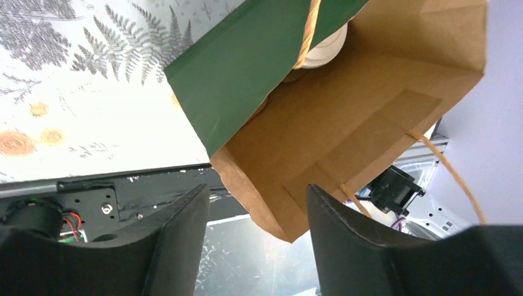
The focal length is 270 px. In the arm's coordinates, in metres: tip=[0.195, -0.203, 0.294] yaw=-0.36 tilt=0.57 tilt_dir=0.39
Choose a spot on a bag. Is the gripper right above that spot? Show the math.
Bag: pixel (325, 137)
Spot straight below the gripper: (176, 77)
Offset right in the picture ≈ 0.108 m
Offset up in the picture ≈ -0.026 m
Picture right, in the arm's axes = (cos(yaw), sin(yaw)) = (cos(-0.36), sin(-0.36)) = (0.936, -0.352)
Picture up, in the arm's axes = (-sin(yaw), cos(yaw)) = (0.352, 0.936)
Move = offset right · picture right + offset up · picture up = 0.108 · (0.936, -0.352) + (-0.026) · (0.352, 0.936) = (0.092, -0.062) m
Target = tip + move = (0.195, -0.203) + (0.092, -0.062) = (0.287, -0.265) m
Length of the move = √(0.092² + (-0.062)²) = 0.111 m
Lined up (within 0.02 m)? 0.111 ≥ 0.02, so no
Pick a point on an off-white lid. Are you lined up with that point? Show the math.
Off-white lid: pixel (324, 52)
Spot straight below the gripper: (176, 77)
Offset right in the picture ≈ 0.144 m
Offset up in the picture ≈ 0.043 m
Picture right, in the arm's axes = (cos(yaw), sin(yaw)) = (cos(-0.36), sin(-0.36)) = (0.936, -0.352)
Picture up, in the arm's axes = (-sin(yaw), cos(yaw)) = (0.352, 0.936)
Move = offset right · picture right + offset up · picture up = 0.144 · (0.936, -0.352) + 0.043 · (0.352, 0.936) = (0.150, -0.010) m
Target = tip + move = (0.195, -0.203) + (0.150, -0.010) = (0.345, -0.213) m
Length of the move = √(0.150² + (-0.010)²) = 0.150 m
Lined up (within 0.02 m)? 0.150 ≥ 0.02, so no
